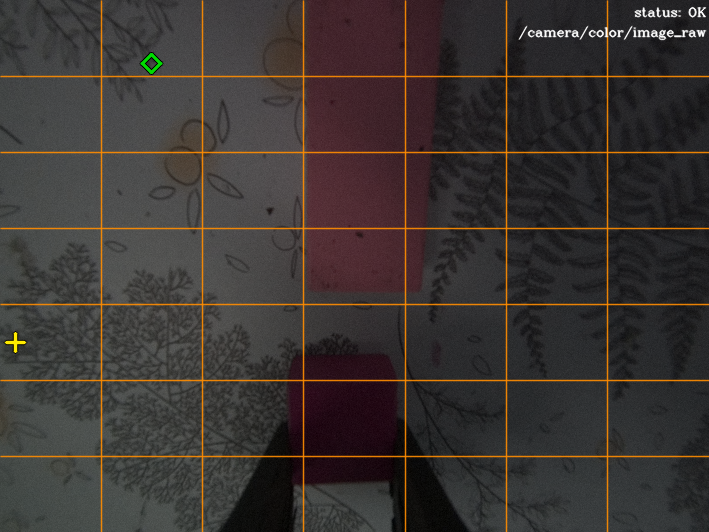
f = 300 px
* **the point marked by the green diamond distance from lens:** 2.9 inches
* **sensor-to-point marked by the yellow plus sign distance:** 3.2 inches
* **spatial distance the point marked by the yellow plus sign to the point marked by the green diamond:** 3.3 inches
